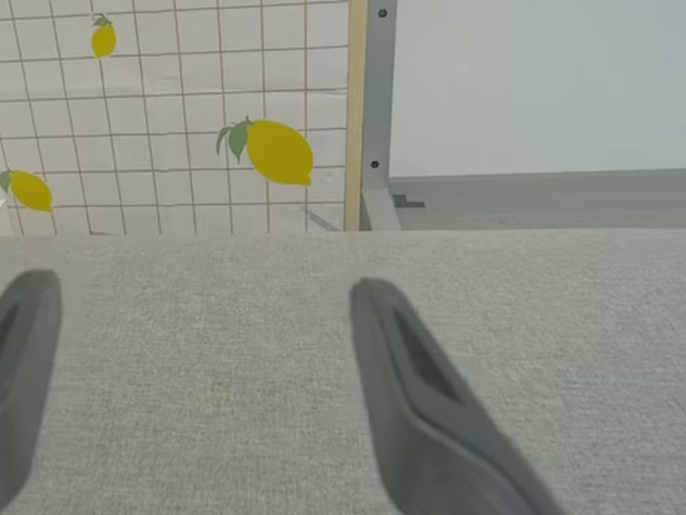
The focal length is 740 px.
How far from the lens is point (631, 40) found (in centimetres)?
104.6

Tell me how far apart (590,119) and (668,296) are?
0.775m

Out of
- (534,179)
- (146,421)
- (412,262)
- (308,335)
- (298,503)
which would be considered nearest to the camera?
(298,503)

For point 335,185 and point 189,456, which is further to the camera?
point 335,185

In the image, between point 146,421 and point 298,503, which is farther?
point 146,421

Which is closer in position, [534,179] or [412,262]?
[412,262]

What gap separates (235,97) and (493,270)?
1.785 feet

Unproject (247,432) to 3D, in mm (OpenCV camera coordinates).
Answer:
(-35, 66, 278)

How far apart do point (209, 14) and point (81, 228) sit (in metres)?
0.333

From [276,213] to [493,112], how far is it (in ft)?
1.156

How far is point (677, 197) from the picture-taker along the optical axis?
1.174m

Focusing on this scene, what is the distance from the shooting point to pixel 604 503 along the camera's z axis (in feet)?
0.863

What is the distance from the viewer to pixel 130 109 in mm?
862

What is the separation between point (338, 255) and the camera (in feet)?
1.338

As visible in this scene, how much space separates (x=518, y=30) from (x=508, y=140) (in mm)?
157

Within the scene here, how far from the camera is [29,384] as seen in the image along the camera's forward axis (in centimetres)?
8.4

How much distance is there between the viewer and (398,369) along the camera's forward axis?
0.093 m

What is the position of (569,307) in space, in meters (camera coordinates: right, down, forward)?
(0.100, 0.022, 0.366)

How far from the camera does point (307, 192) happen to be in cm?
93.2

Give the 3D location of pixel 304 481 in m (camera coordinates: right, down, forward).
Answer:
(-0.014, 0.077, 0.259)

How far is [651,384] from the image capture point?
12.54 inches

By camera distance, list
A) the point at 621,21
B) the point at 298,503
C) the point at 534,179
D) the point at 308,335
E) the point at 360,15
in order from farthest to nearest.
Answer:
the point at 534,179
the point at 621,21
the point at 360,15
the point at 308,335
the point at 298,503

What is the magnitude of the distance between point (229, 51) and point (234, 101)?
61mm
